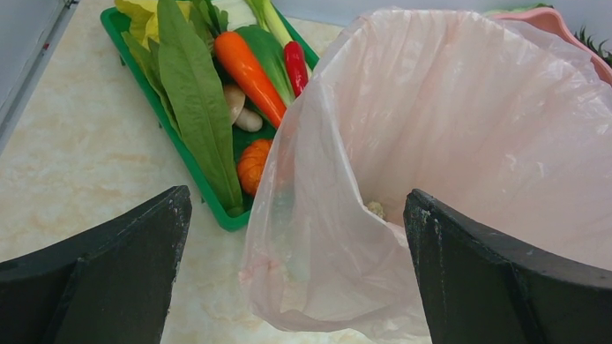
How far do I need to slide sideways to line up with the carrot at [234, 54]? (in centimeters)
Looks like 8 cm to the left.
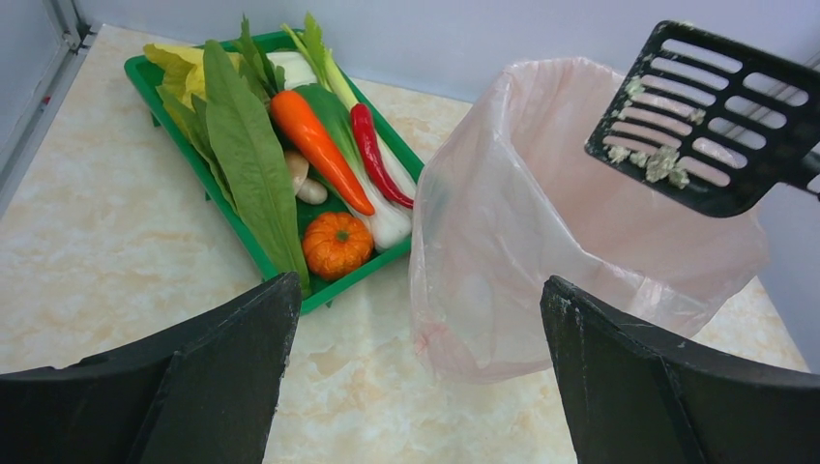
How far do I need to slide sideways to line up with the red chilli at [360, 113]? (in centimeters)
Looks like 7 cm to the left.
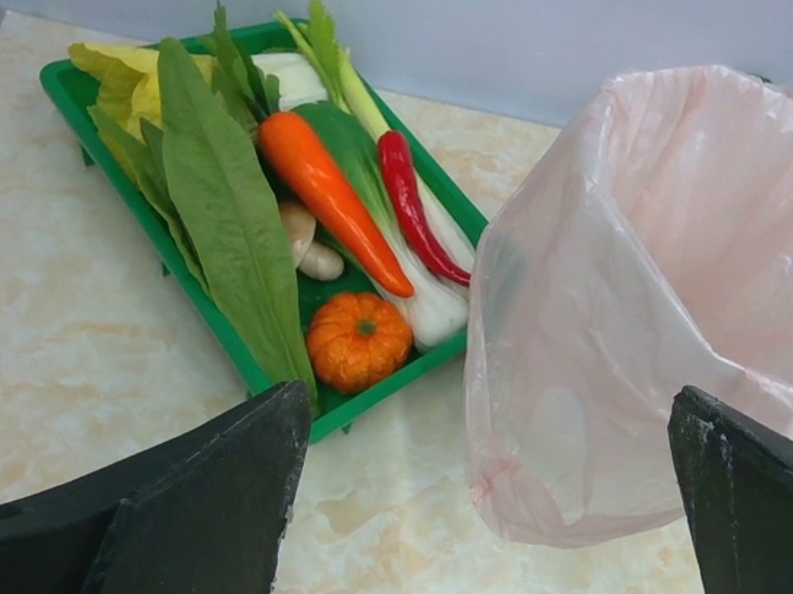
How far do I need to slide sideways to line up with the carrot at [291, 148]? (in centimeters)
Looks like 14 cm to the left.
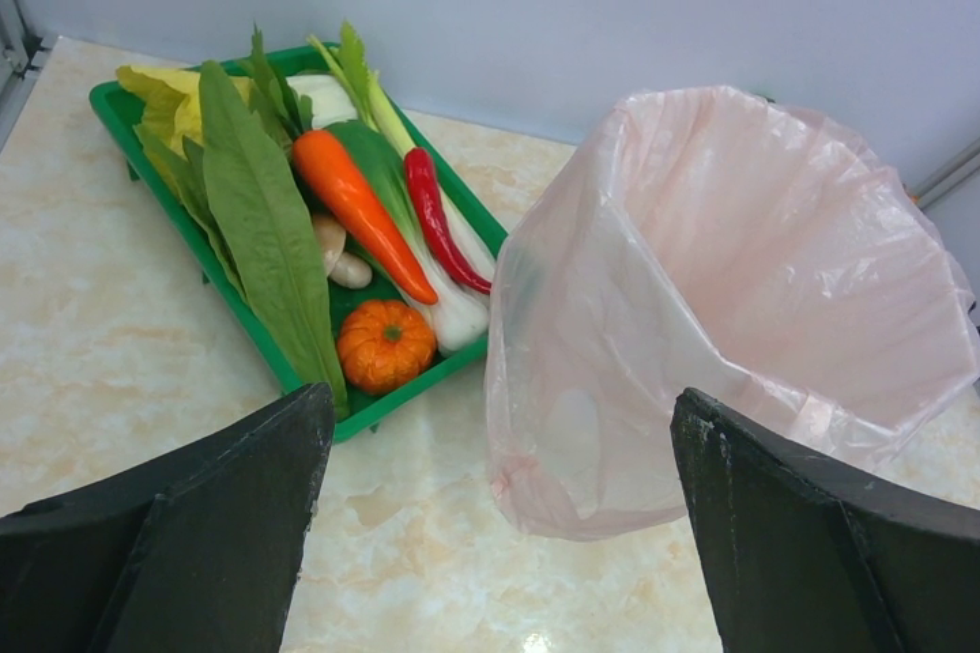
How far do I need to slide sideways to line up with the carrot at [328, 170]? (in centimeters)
Looks like 14 cm to the left.
